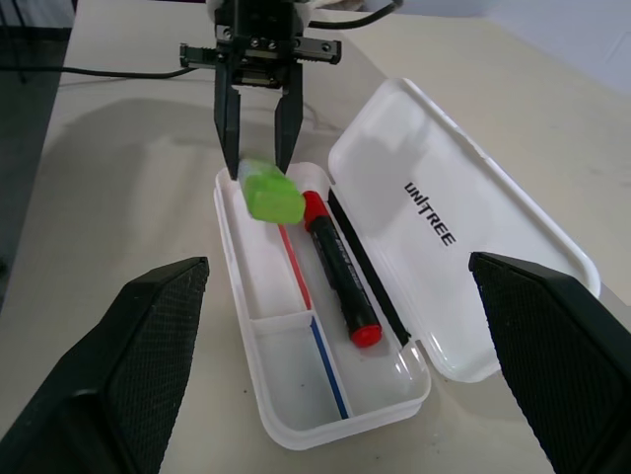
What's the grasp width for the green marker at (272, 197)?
About 3.7 centimetres, judging by the image.

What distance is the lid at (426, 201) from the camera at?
22.3 centimetres, roughly.

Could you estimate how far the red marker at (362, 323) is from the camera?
It's roughly 21.5 centimetres from the lens.

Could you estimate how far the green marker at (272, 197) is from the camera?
It's 21.0 centimetres away.

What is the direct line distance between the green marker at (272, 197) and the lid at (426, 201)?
Somewhere around 8.8 centimetres.

